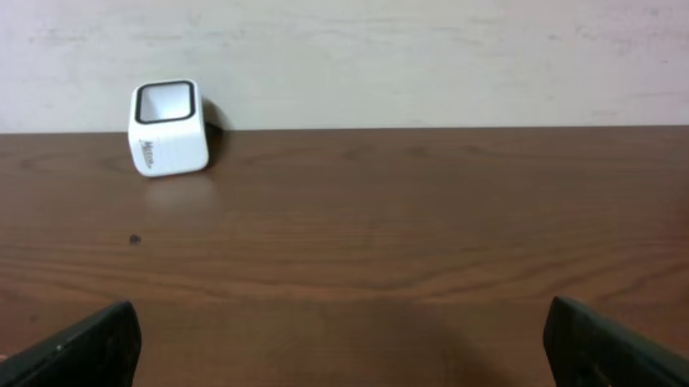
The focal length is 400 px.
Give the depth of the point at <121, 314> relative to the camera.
Looks like 8.7 centimetres.
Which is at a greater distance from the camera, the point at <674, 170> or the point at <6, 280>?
The more distant is the point at <674, 170>.
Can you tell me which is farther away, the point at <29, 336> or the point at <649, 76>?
The point at <649, 76> lies farther out.
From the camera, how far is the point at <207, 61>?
Close to 56.6 centimetres.
